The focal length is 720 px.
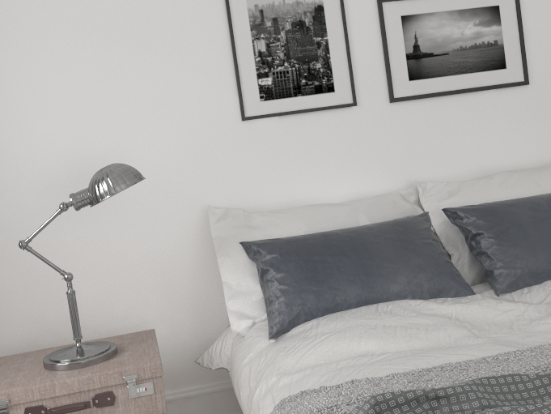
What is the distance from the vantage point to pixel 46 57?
119 inches

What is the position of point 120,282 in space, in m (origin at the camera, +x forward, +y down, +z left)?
(3.15, 0.33, 0.68)

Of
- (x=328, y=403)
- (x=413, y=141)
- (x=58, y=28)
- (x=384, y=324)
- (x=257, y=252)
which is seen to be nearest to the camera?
(x=328, y=403)

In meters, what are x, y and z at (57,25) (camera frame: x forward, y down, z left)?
(3.04, -0.77, 0.93)

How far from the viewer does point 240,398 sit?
2.46m

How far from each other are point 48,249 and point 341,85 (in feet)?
4.92

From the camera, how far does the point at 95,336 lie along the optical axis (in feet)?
10.3

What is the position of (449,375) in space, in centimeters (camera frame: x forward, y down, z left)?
(196, 45, -47)

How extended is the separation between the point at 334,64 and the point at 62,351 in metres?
1.71

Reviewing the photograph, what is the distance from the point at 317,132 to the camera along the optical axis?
10.8ft

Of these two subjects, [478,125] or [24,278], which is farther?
[478,125]

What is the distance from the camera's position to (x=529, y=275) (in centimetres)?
279

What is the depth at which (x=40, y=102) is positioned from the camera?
304 centimetres

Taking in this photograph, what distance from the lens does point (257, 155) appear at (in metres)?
3.25

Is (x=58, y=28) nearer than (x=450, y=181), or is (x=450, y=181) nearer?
(x=58, y=28)

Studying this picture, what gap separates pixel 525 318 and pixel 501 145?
123cm

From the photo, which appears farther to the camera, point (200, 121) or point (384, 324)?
point (200, 121)

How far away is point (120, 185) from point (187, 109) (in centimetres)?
74

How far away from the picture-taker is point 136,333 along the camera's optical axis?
2950 mm

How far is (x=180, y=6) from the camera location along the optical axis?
3.14 m

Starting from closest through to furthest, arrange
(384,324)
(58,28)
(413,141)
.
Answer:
(384,324) < (58,28) < (413,141)

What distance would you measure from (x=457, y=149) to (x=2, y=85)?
209 cm

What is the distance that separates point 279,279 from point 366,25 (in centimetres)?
134
